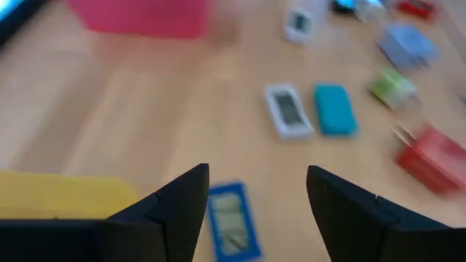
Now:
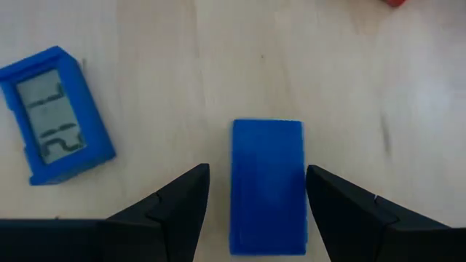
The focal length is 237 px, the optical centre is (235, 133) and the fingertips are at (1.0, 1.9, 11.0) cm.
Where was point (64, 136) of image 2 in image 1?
[235, 237]
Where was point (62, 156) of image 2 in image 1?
[234, 252]
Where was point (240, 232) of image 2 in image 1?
out of view
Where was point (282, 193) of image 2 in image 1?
out of view
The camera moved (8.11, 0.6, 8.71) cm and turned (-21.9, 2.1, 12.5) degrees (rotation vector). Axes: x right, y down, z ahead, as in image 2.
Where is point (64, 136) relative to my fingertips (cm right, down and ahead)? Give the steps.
Same point in image 1: (235, 237)
Lens distortion: small
Without the rotation = (235, 237) rotated by (21.9, -2.1, -12.5) degrees = (238, 140)
Parallax in x = 238 - 64 = 174 px
Pixels from centre = 238 - 235 = 3 px
Depth = (focal length · move right - pixels from centre · move ahead) / parallax = (237 · 8.11 - 3 · 8.71) / 174 = (1922.07 - 26.13) / 174 = 1895.94 / 174 = 10.9 cm
Right of the camera = (x - centre x) · depth / focal length = (64 - 235) · 10.9 / 237 = -7.9 cm
Down from the camera = (y - centre y) · depth / focal length = (136 - 133) · 10.9 / 237 = 0.1 cm
Offset = (right, down, depth) - fingertips = (-7.9, 0.1, 10.9) - (1.0, 1.9, 11.0) = (-8.9, -1.8, -0.1) cm
Between the fingers? no
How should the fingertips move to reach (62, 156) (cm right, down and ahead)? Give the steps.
Same point in image 1: (234, 252)
Lens distortion: small
Without the rotation = (234, 252) rotated by (21.9, -2.1, -12.5) degrees = (240, 152)
Parallax in x = 240 - 62 = 178 px
Pixels from centre = 240 - 235 = 5 px
Depth = (focal length · move right - pixels from centre · move ahead) / parallax = (237 · 8.11 - 5 · 8.71) / 178 = (1922.07 - 43.55) / 178 = 1878.52 / 178 = 10.6 cm
Right of the camera ≈ -7.9 cm
Down from the camera ≈ 1.1 cm
Offset = (right, down, depth) - fingertips = (-7.9, 1.1, 10.6) - (1.0, 1.9, 11.0) = (-8.9, -0.8, -0.4) cm
Between the fingers? no
